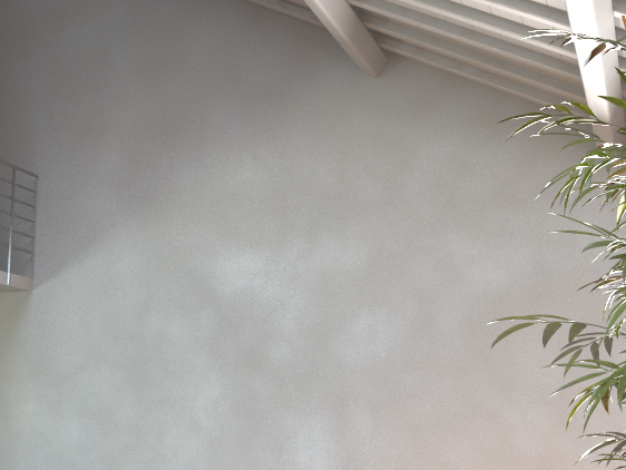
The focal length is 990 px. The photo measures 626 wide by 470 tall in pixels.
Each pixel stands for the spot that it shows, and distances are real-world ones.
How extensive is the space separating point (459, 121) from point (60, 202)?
361 cm

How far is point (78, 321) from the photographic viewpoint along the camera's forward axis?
8.53 meters

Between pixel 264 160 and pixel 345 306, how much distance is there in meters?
1.43

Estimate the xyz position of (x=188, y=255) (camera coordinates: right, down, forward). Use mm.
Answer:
(-1047, 175, 8299)

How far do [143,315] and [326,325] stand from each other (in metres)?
1.65

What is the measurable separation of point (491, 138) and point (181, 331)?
296 cm

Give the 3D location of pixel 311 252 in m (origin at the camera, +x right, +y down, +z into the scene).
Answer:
(-0.01, 0.14, 7.94)

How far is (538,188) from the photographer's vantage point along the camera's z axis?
7.45 metres

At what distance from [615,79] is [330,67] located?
9.52ft

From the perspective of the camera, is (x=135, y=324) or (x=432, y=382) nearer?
(x=432, y=382)

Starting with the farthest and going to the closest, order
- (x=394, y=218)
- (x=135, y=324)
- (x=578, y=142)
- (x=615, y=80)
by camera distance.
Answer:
1. (x=135, y=324)
2. (x=394, y=218)
3. (x=615, y=80)
4. (x=578, y=142)

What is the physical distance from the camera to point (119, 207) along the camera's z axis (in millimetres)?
8606

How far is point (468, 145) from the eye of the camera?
769cm

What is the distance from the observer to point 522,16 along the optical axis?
18.8 feet

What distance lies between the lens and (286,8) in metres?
8.11

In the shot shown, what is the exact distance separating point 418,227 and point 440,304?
0.63m

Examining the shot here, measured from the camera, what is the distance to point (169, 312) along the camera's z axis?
27.1 feet

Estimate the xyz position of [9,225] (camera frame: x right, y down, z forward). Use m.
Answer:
(-2.77, -0.09, 8.96)

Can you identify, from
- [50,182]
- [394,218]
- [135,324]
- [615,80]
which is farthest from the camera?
[50,182]

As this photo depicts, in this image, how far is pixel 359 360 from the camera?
7.64 m

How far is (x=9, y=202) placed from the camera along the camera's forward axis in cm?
900

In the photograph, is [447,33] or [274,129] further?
[274,129]

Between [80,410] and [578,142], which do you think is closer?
[578,142]
